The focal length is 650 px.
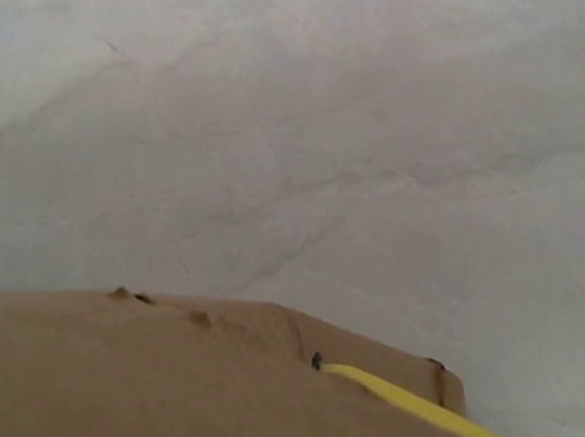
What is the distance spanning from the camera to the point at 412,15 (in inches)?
13.10

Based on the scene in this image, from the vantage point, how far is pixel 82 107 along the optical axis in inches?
14.65

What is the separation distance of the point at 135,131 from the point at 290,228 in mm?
112

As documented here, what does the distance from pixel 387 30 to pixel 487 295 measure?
15.0 cm

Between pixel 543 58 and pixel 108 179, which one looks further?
pixel 108 179

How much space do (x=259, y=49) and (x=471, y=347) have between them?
0.634 ft

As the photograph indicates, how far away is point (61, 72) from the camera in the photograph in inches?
15.30

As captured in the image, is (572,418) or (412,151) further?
(412,151)

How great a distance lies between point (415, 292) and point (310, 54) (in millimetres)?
142

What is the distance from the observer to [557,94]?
293 mm

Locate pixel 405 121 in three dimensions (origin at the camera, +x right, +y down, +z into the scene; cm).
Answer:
(5.5, -4.7, 31.0)

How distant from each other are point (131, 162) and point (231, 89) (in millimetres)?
67

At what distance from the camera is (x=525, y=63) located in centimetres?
30.4

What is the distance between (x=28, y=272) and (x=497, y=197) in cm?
23.7

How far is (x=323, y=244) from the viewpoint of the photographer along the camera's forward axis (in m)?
0.30

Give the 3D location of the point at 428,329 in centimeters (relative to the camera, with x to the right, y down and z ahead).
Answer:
(5.6, 4.6, 27.0)

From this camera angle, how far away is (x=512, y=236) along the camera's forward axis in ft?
0.90

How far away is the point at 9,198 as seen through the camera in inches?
14.20

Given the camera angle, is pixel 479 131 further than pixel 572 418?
Yes

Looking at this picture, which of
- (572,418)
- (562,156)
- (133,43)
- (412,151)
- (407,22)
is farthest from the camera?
(133,43)

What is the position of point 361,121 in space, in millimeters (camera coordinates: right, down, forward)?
(34, -48, 317)

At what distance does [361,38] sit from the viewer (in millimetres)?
336

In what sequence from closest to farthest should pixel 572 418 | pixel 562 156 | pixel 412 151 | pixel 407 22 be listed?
pixel 572 418 < pixel 562 156 < pixel 412 151 < pixel 407 22
